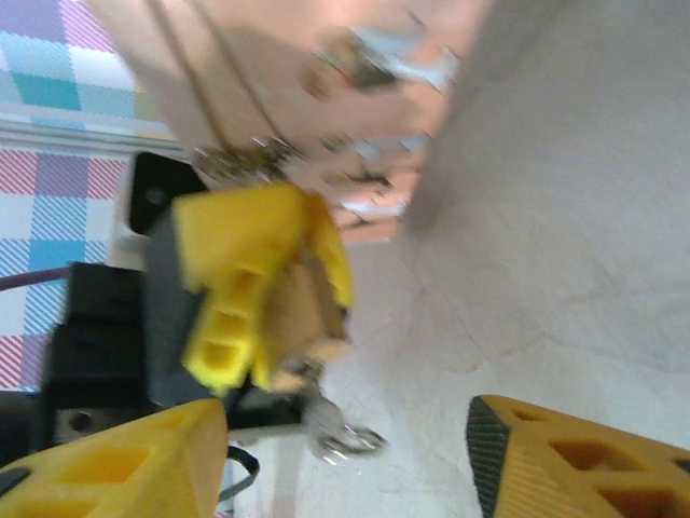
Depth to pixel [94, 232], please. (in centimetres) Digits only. 82.4
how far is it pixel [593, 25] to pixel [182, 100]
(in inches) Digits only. 5.9
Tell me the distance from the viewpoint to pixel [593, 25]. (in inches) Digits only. 6.1
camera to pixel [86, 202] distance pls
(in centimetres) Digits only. 83.1
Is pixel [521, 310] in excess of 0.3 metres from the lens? No
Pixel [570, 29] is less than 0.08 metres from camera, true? No
